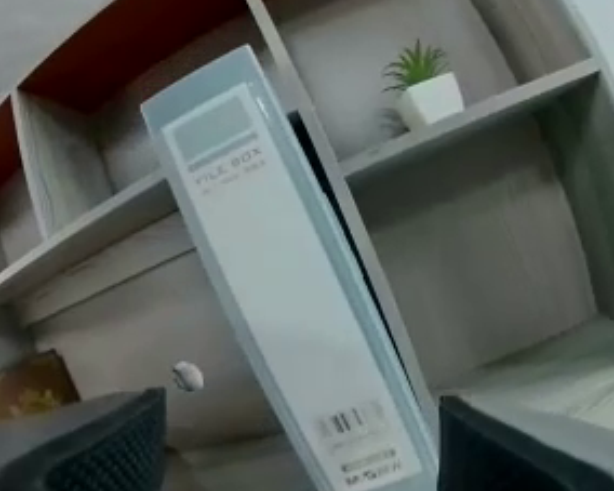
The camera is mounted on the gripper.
1. The blue binder near (288, 306) is how far from the camera?
128 millimetres.
2. How far from the blue binder near (288, 306) is point (487, 11)?
411 millimetres.
3. how far away is point (295, 115) from the camera in this shot
250 millimetres.
4. Between point (295, 115) and point (141, 463), what's the distance?
244 millimetres.
